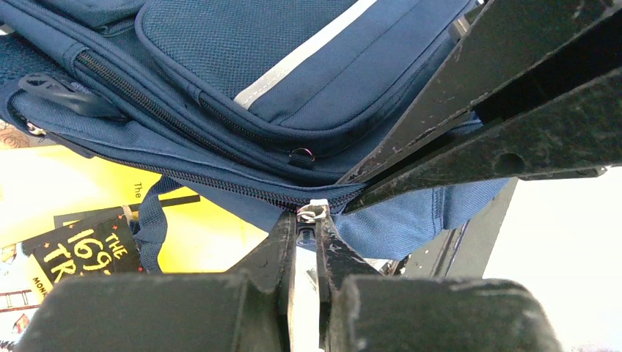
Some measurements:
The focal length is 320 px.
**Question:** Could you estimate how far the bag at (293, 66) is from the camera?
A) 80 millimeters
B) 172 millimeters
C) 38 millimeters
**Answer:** B)

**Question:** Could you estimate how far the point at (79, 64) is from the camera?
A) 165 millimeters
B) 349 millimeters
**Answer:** A)

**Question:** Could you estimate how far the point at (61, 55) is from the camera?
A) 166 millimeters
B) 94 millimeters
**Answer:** A)

